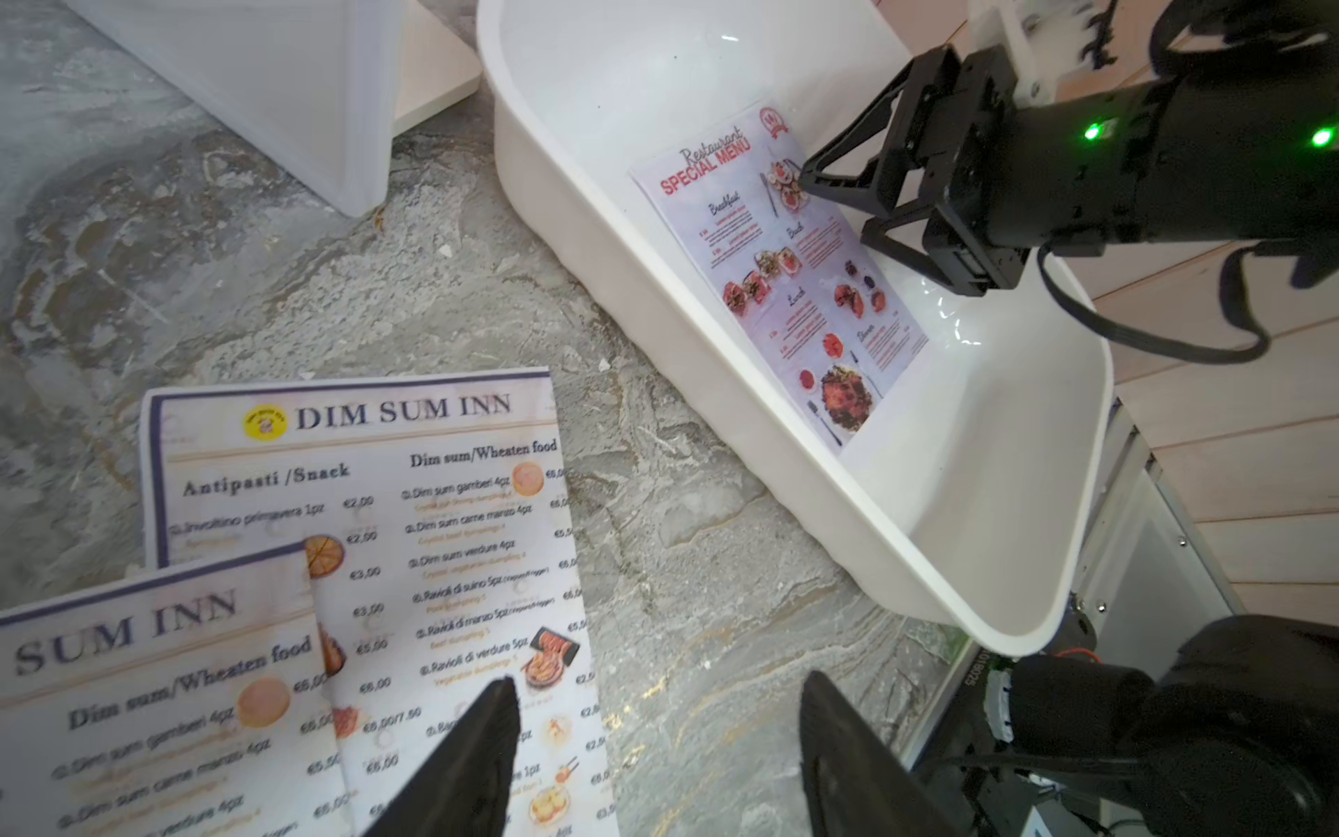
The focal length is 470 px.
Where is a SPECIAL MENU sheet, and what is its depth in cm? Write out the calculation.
Position in the image: (769, 239)
Edge pixels: (699, 135), (885, 397)
Apparent span = √((885 - 699)² + (397 - 135)²) = 321 px
Physical span ≈ 19.2 cm
Distance = focal length · physical span / apparent span = 470 · 19.2 / 321 = 28.1 cm
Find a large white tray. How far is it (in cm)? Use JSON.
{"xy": [946, 507], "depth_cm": 29.4}
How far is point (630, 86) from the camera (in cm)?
26.7
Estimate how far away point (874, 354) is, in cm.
30.8
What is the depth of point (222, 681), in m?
0.150
